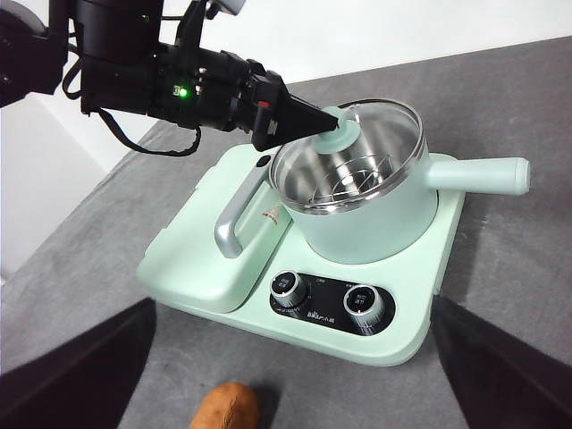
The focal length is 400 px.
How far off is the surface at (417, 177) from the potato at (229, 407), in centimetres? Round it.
27 cm
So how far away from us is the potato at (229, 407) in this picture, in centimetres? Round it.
37 cm
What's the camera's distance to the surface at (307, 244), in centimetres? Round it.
46 cm
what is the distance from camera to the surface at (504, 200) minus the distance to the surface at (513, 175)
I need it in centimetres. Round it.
13 cm
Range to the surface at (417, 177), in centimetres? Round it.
36 cm
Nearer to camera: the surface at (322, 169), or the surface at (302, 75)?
The surface at (322, 169)
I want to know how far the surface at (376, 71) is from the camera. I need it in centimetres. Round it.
77 cm
